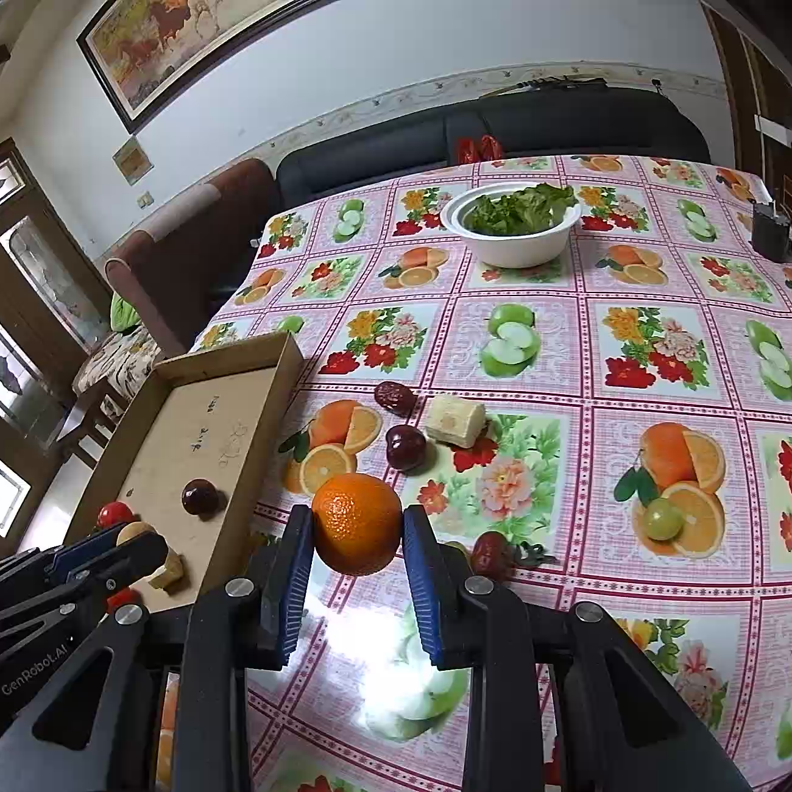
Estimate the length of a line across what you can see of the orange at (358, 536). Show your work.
Actual span: about 3.4 cm
Opposite edges: (353, 473), (362, 574)
Span in pixels = sqrt((362 - 353)^2 + (574 - 473)^2) = 101 px
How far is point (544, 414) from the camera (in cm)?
22.8
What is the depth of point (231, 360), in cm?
38.6
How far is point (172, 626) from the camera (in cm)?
6.8
